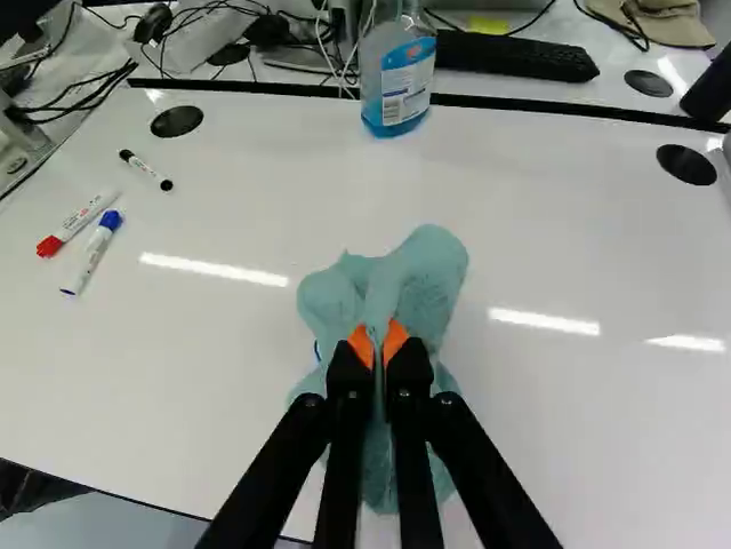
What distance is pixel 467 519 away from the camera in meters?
0.22

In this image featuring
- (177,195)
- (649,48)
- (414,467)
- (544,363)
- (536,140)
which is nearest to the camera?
(414,467)

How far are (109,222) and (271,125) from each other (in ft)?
0.92

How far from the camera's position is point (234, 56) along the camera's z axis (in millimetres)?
550

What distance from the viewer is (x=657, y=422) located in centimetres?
24.5

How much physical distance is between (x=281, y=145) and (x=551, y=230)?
416 millimetres

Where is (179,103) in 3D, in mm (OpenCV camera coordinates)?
(-364, -337, 498)

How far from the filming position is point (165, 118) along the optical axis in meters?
0.48

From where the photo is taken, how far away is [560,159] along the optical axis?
408mm

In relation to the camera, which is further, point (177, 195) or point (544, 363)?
point (177, 195)

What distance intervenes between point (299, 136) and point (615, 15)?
0.80 metres

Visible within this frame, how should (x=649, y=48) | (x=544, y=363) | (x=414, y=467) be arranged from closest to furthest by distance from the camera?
(x=414, y=467), (x=544, y=363), (x=649, y=48)

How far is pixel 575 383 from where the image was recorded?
10.38 inches

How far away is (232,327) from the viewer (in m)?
0.30

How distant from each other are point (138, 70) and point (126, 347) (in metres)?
0.60

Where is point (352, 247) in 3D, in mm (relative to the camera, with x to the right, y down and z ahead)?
(-29, -47, 344)

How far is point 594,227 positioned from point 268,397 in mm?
437

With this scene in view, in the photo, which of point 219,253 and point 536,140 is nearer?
point 219,253

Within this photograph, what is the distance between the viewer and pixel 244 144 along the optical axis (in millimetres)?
440

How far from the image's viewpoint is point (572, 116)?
0.46 metres

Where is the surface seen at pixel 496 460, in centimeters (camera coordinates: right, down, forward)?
(4.3, 6.3, 9.7)

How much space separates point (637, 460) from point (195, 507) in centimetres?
38.5

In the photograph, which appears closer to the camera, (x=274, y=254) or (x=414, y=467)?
(x=414, y=467)
